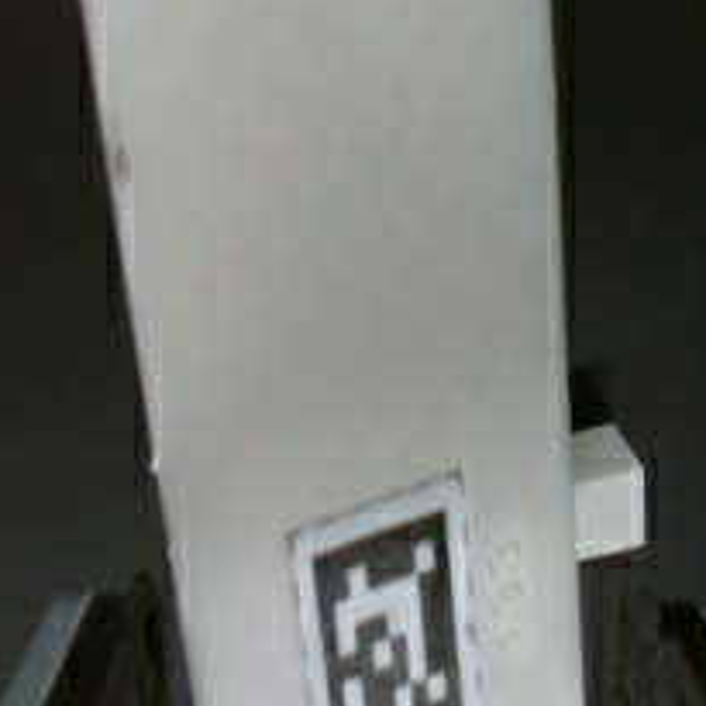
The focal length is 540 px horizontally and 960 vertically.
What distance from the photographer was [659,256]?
24.2cm

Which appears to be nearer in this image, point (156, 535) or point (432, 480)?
point (432, 480)

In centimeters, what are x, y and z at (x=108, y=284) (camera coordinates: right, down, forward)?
(-11.0, -1.8, 24.7)

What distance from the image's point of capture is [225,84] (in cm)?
7.1

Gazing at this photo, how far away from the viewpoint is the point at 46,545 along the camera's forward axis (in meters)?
0.270

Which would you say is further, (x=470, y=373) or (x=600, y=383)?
(x=600, y=383)

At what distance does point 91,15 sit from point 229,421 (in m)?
0.034

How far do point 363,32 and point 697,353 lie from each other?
240 millimetres

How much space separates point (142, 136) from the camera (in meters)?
0.071

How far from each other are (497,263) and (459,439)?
15 millimetres

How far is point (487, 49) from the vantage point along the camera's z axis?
7.0 cm

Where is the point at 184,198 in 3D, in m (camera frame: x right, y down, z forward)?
(-0.022, -0.012, 0.073)

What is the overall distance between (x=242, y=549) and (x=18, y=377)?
0.734 feet

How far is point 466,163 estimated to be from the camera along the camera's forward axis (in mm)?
72

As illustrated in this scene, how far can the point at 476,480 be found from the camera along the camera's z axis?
7.9 centimetres

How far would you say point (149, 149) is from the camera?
0.072 meters

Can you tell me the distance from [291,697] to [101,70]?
57 mm

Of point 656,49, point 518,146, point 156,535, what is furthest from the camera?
point 156,535

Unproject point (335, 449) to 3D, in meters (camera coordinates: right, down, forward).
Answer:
(-0.002, 0.008, 0.078)

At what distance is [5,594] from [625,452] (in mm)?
297

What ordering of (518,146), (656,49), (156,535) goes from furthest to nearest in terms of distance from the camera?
(156,535) > (656,49) > (518,146)

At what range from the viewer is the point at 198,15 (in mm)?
69

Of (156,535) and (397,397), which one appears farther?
(156,535)
